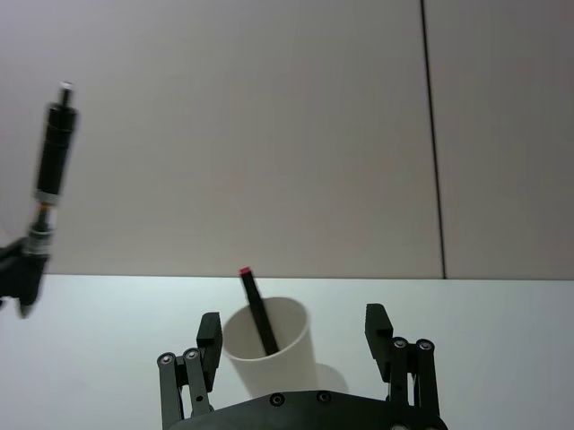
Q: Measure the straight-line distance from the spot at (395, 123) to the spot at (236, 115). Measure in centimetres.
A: They're about 22.3 centimetres apart.
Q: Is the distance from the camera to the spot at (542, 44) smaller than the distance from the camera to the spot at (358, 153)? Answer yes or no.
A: Yes
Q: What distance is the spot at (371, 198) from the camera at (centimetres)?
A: Depth: 49.9 centimetres.
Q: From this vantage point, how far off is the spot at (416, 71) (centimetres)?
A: Maybe 40.6 centimetres.
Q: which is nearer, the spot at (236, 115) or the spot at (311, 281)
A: The spot at (236, 115) is closest.
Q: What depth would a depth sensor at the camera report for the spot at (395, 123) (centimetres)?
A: Depth: 44.0 centimetres.
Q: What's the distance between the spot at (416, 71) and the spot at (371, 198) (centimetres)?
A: approx 17.3 centimetres
